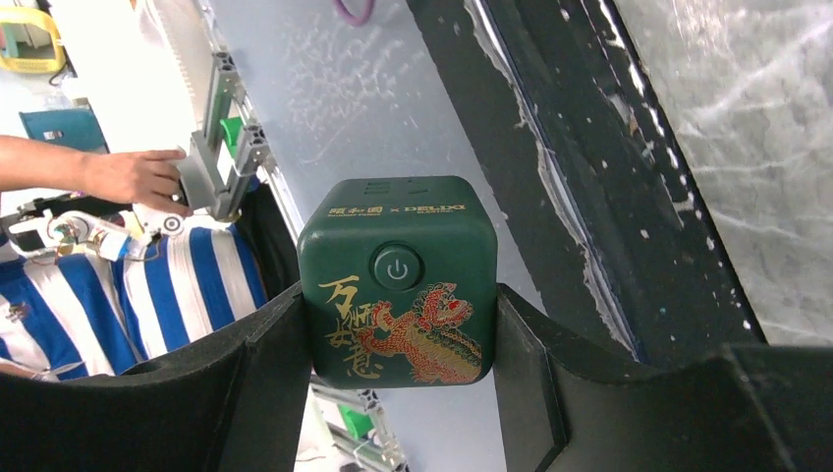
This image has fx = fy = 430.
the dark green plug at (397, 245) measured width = 5.4 cm
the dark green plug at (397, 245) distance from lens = 11.6 cm
